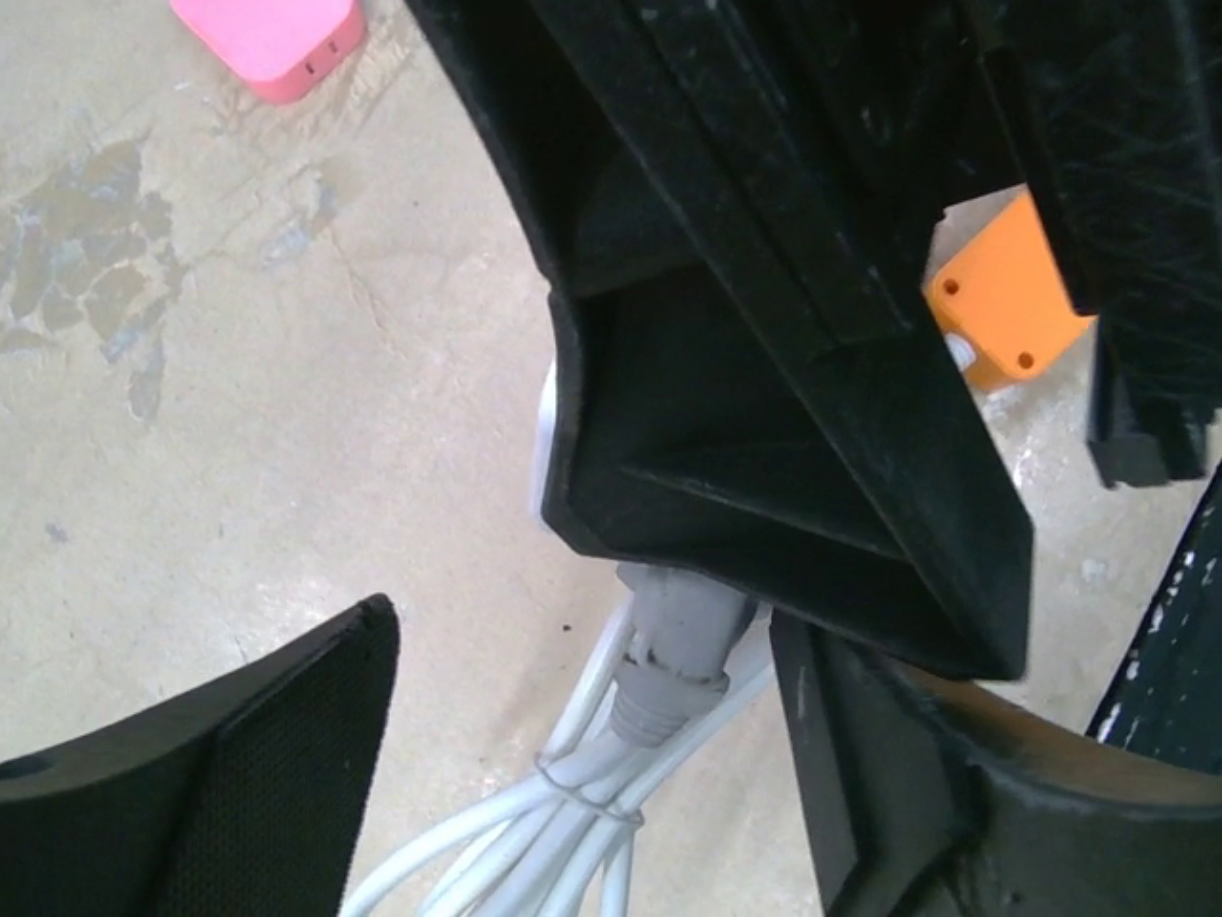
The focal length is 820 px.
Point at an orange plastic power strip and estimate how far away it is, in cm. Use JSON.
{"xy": [997, 297], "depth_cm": 28.5}
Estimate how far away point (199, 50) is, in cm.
33.4
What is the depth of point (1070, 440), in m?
0.31
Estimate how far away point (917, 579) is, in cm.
9.7
